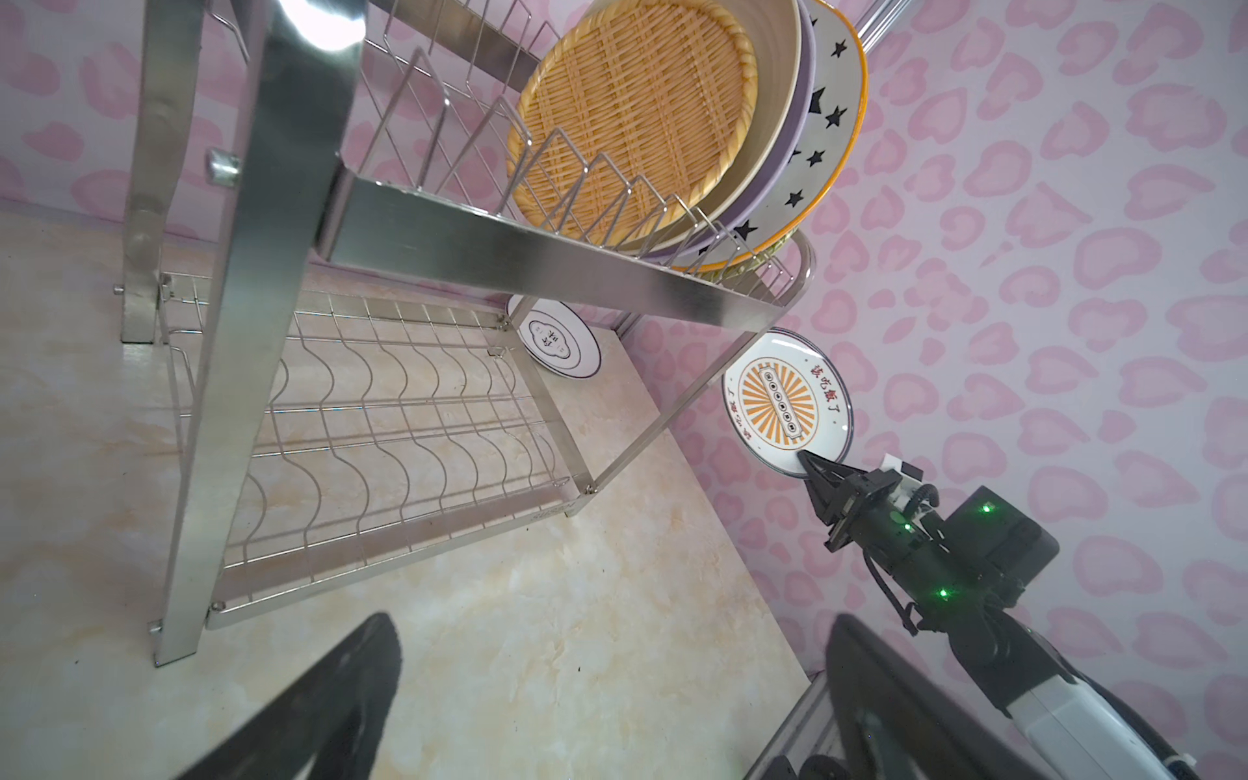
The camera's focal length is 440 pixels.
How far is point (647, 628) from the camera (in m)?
0.548
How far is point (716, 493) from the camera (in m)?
0.875
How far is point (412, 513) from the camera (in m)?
0.452
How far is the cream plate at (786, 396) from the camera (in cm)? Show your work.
Physical size ≈ 16.3 cm
Opposite edges: (741, 437), (837, 373)
Size in the image = √((837 − 741)² + (437 − 373)²) = 115 px
Depth = focal length × physical size ÷ size in the image = 440 × 16.3 ÷ 115 = 62.4 cm
